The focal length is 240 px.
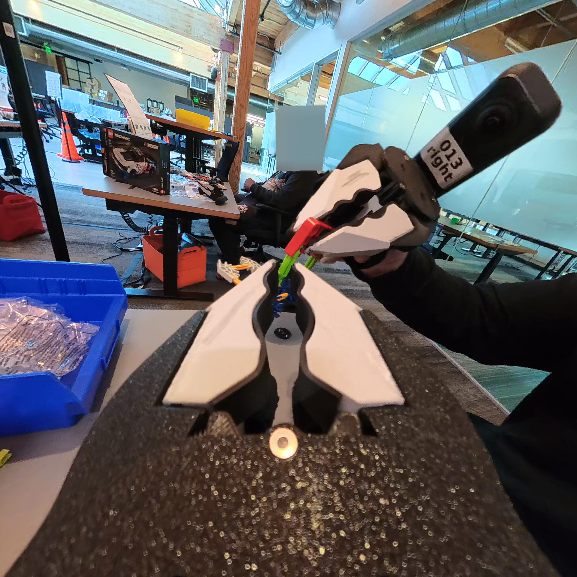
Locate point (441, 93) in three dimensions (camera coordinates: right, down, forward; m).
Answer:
(1.222, -1.558, 1.933)

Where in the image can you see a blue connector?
(285,296)

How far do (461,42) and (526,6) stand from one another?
1.089 metres

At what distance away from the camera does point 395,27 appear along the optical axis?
3.257 metres

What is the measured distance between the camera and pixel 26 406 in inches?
8.97

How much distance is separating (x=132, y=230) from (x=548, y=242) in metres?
3.194

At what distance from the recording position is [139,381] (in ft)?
0.224

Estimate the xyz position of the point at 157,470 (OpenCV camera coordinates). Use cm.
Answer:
(-2.5, 3.5, 4.7)

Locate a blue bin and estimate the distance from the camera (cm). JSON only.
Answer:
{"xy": [103, 340], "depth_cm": 31.6}

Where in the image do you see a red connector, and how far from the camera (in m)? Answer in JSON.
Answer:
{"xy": [307, 232], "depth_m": 0.137}

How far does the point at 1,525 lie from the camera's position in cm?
19.9

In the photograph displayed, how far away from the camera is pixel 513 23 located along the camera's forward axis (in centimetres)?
279.8

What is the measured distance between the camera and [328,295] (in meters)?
0.103

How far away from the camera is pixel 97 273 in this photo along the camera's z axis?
1.223 feet

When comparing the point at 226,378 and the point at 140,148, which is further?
the point at 140,148

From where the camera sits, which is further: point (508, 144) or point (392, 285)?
point (392, 285)

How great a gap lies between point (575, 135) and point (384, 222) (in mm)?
1874

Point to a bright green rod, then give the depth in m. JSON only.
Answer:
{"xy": [285, 267], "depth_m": 0.135}

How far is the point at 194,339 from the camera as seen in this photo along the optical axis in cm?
8.2

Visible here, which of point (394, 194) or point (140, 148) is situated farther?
point (140, 148)

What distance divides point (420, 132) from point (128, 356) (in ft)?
8.727
